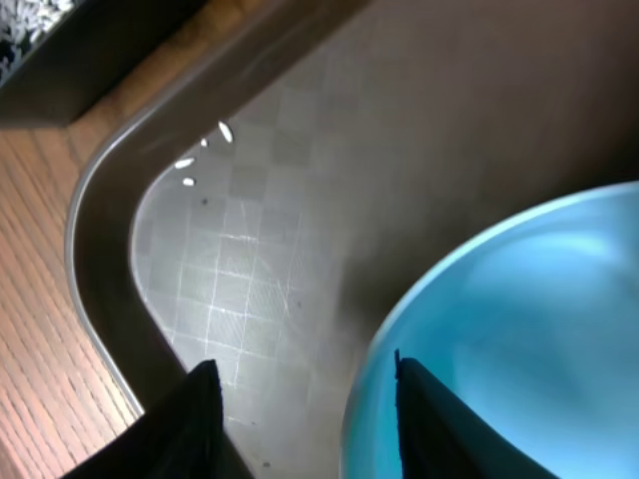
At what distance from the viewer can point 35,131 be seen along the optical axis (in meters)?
0.156

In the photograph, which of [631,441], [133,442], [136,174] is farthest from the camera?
[136,174]

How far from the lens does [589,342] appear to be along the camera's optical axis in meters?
0.120

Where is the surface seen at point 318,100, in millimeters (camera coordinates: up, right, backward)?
(43, 0, -135)

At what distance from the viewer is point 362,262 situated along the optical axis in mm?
138

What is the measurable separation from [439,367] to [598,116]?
0.083 m

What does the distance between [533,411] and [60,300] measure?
0.167 m

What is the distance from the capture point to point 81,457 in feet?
0.549

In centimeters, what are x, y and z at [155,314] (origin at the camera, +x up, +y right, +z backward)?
(-2.7, -5.9, -15.2)

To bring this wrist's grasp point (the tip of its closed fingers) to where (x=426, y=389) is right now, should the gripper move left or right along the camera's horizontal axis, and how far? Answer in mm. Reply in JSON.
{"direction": "right", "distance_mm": 24}

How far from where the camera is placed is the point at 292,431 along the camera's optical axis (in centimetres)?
14.6

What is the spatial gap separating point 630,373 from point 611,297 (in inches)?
0.89

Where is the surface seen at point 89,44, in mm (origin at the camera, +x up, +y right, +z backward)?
(55, -64, -117)

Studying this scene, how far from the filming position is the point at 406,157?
13.2cm

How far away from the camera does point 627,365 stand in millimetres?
119

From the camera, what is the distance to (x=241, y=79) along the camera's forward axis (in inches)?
5.31

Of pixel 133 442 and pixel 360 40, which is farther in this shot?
pixel 360 40

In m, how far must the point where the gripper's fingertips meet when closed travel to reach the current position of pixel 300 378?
0.051

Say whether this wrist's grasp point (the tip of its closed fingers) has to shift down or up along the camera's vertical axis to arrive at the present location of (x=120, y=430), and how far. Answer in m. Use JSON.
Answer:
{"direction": "down", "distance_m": 0.039}

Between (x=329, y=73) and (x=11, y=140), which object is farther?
(x=11, y=140)

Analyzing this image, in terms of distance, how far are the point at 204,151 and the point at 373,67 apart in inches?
2.38

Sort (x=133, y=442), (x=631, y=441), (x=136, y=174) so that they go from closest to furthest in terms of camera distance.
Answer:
(x=133, y=442) < (x=631, y=441) < (x=136, y=174)

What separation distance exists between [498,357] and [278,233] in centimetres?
7.5

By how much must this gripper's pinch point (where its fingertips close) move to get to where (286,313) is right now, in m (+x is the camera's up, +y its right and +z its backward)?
(0.010, -0.006, -0.049)

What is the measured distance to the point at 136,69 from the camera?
14.4cm

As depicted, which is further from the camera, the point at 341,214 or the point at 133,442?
the point at 341,214

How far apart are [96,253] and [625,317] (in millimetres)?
160
